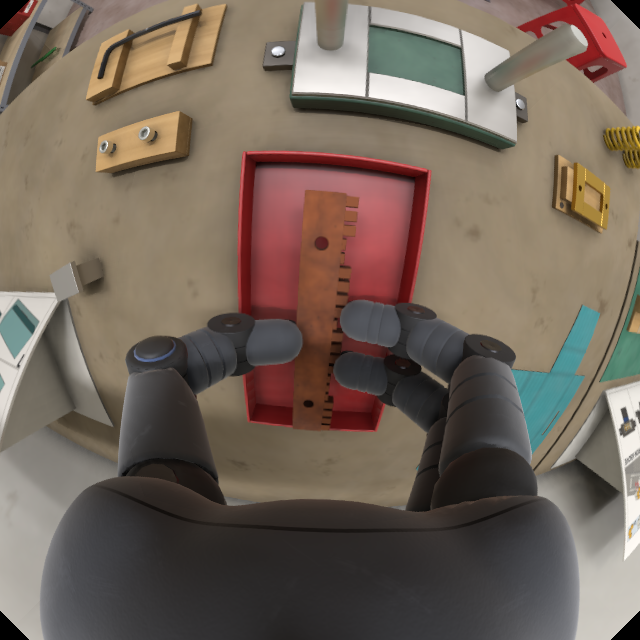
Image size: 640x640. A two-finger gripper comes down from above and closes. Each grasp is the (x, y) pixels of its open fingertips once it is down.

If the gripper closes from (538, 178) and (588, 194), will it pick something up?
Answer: No

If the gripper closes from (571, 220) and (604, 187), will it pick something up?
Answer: No

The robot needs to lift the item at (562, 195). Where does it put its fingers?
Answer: [[579, 233], [584, 164]]

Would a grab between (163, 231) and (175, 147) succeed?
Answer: No

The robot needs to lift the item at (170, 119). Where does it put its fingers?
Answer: [[140, 178], [146, 113]]

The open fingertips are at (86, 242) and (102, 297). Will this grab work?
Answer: Yes

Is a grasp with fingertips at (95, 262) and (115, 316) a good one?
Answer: No

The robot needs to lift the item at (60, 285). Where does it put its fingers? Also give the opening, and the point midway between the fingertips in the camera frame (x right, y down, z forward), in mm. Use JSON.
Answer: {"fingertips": [[79, 249], [93, 298]], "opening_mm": 48, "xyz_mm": [-213, -42, 166]}

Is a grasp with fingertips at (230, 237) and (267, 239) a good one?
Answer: Yes

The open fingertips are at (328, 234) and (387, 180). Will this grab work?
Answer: No

